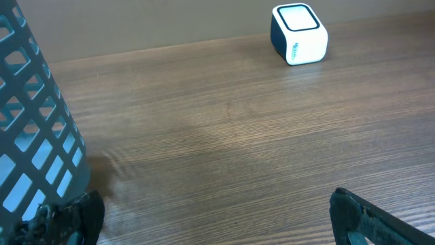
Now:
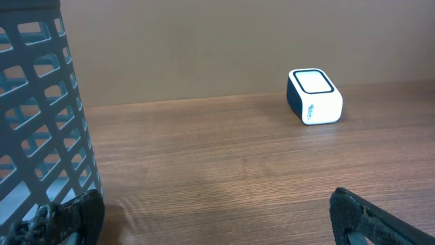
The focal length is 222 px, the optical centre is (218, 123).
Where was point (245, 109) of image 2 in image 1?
[228, 53]
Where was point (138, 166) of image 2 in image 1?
[120, 117]
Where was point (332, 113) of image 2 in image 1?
[317, 52]
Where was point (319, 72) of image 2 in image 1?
[304, 7]
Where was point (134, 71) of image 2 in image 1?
[102, 17]
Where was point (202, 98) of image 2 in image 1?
[181, 44]
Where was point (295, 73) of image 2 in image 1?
[279, 9]
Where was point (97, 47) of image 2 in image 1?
out of view
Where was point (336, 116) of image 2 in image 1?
[320, 54]
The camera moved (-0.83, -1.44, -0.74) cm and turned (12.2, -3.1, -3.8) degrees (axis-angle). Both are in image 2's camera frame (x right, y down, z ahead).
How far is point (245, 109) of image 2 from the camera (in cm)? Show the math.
In image 1: (228, 53)
Lens distortion: small
Corrected for the turn = (228, 53) rotated by (-12.2, 3.1, 3.8) degrees = (242, 103)
Parallax in y = 103 - 109 = -6 px, too small to triangulate
Estimated depth ≈ 54.6 cm
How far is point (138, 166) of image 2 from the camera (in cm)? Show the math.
In image 1: (120, 117)
Lens distortion: small
Corrected for the turn = (120, 117) rotated by (-12.2, 3.1, 3.8) degrees = (132, 158)
Parallax in y = 158 - 166 = -8 px, too small to triangulate
Estimated depth ≈ 38.0 cm
